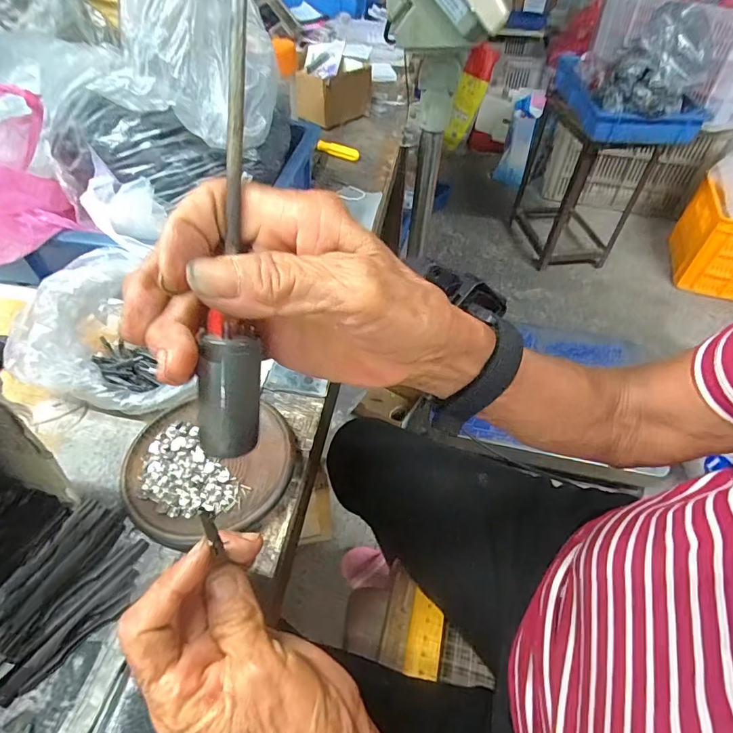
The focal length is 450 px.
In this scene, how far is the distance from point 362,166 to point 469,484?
1.502 feet

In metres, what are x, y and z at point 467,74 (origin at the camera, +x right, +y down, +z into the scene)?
(0.434, -1.257, 1.937)

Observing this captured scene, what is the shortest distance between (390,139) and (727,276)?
4.204 ft

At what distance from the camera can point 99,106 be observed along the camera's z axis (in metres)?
0.383

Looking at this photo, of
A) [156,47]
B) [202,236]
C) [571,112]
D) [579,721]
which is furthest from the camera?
[571,112]

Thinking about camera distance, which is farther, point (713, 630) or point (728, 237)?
point (728, 237)

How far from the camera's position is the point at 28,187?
387mm

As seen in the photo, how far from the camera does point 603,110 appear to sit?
43.04 inches

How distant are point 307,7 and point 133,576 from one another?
1.454m

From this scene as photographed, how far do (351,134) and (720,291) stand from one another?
4.496ft

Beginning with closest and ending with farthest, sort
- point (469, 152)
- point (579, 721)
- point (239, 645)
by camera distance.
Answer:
point (239, 645) < point (579, 721) < point (469, 152)

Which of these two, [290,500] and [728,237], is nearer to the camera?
[290,500]

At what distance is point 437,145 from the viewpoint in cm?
73.6

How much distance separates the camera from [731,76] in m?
1.290

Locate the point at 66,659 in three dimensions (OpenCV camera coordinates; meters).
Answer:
(-0.163, 0.159, 0.245)

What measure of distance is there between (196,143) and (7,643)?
38.7cm

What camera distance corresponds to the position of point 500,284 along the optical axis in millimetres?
1595

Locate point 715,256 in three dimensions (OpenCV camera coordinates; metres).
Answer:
(1.045, -0.330, 1.348)

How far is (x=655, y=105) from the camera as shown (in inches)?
42.11

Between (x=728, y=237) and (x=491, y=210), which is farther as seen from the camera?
(x=491, y=210)

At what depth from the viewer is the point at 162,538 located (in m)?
0.278

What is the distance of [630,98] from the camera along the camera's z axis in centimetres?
106.4

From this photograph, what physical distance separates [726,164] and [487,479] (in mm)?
1589
